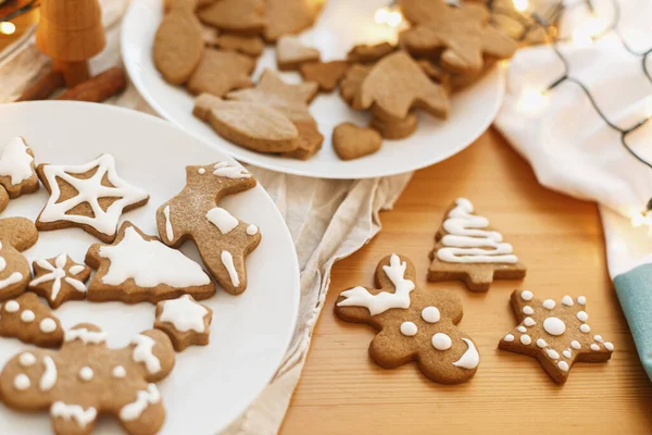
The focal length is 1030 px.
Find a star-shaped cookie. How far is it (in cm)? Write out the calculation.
Location: (87, 197)
Edge pixels: (50, 196), (148, 198)
Size in pixels = √((148 - 50)² + (198 - 196)²) = 98 px
True size ≈ 6.3 cm
Distance = focal length × true size / size in pixels = 1030 × 6.3 / 98 = 66.2 cm
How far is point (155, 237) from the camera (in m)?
0.653
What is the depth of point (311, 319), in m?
0.663
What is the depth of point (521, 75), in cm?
86.1
